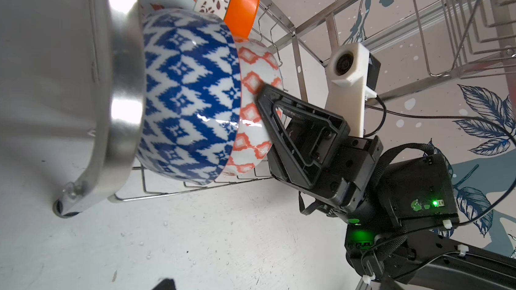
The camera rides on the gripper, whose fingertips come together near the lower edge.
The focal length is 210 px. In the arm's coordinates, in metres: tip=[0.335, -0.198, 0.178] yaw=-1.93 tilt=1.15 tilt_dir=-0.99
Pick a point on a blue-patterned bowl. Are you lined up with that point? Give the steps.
Blue-patterned bowl: at (192, 117)
Going straight down, the gripper lands at: (126, 272)
Offset right in the image ≈ -0.035 m (measured in the arm's xy plane; from this camera angle, the point appears right of the landing spot)
Offset up in the image ≈ 0.077 m
Image right, in the arm's axes = (cos(yaw), sin(yaw)) = (cos(-1.93), sin(-1.93)) = (-0.352, -0.936)
Image up, in the arm's axes = (-sin(yaw), cos(yaw)) = (0.936, -0.352)
Move = offset right * image right + offset up * image up = -0.035 * (-0.352, -0.936) + 0.077 * (0.936, -0.352) = (0.084, 0.006) m
Target = tip + move = (0.335, -0.198) + (0.084, 0.006) = (0.419, -0.192) m
Length of the move = sqrt(0.084^2 + 0.006^2) = 0.084 m
Lined up (within 0.02 m)? 0.084 >= 0.02, so no
